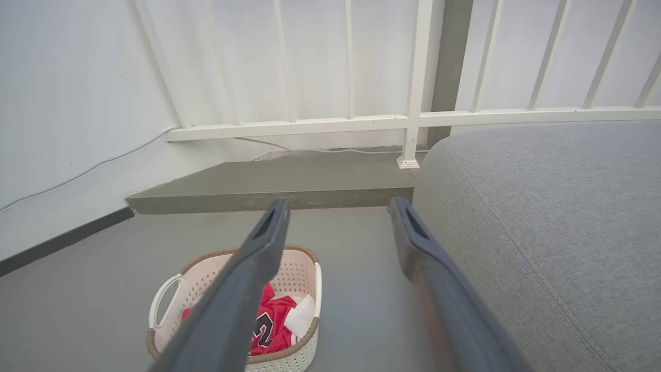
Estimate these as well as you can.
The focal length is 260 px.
distance from camera to the spot at x=497, y=17:
70.0 cm.
the spot at x=516, y=300 z-depth:
25.6 cm.
the spot at x=127, y=253 depth (from camera):
75.9 cm.
point-to-point distance the spot at x=310, y=238–the spot at x=606, y=41:
114.0 cm.
